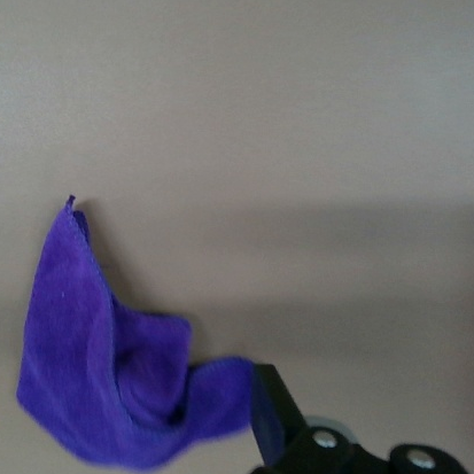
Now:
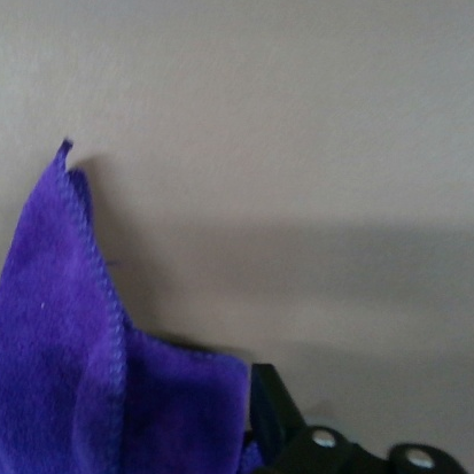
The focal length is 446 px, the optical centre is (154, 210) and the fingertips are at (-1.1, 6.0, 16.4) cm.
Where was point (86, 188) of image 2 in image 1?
[85, 221]
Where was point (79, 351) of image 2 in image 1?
[87, 320]
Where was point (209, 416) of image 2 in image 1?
[166, 351]
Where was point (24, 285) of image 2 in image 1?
[50, 283]
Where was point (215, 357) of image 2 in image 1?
[170, 318]
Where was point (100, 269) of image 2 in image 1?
[97, 271]
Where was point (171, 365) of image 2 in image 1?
[143, 324]
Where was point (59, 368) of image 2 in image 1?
[75, 332]
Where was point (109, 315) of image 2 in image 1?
[104, 297]
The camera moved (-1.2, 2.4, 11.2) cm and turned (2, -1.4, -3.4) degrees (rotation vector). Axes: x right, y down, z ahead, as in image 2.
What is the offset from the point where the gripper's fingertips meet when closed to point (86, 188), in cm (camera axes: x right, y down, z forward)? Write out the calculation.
In image 1: (85, 221)
Lens distortion: small
Without the rotation = (85, 221) rotated by (-2, 1.4, 3.4) degrees = (95, 233)
Disparity in y = 233 - 188 = 45 px
Pixels from centre = 233 - 210 = 23 px
Depth = (focal length * move down - pixels from centre * move ahead) / disparity = (446 * 2.4 - 23 * 11.2) / 45 = (1070.4 - 257.6) / 45 = 812.8 / 45 = 18.1 cm
Right of the camera = (x - centre x) * depth / focal length = (86 - 154) * 18.1 / 446 = -2.8 cm
Down from the camera = (y - centre y) * depth / focal length = (188 - 210) * 18.1 / 446 = -0.9 cm
From the fingertips = (right, down, depth) - fingertips = (-2.8, -0.9, 18.1) - (-1.1, 6.0, 16.4) = (-1.7, -6.9, 1.7) cm
Between the fingers? no
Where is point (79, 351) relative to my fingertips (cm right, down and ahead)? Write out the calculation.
In image 1: (87, 320)
Lens distortion: small
Without the rotation = (87, 320) rotated by (-2, 1.4, 3.4) degrees = (91, 332)
Disparity in y = 332 - 351 = -19 px
Pixels from centre = 332 - 210 = 122 px
Depth = (focal length * move down - pixels from centre * move ahead) / disparity = (446 * 2.4 - 122 * 11.2) / (-19) = (1070.4 - 1366.4) / (-19) = -296 / (-19) = 15.6 cm
Right of the camera = (x - centre x) * depth / focal length = (79 - 154) * 15.6 / 446 = -2.6 cm
Down from the camera = (y - centre y) * depth / focal length = (351 - 210) * 15.6 / 446 = 4.9 cm
From the fingertips = (right, down, depth) - fingertips = (-2.6, 4.9, 15.6) - (-1.1, 6.0, 16.4) = (-1.5, -1.1, -0.8) cm
Between the fingers? maybe
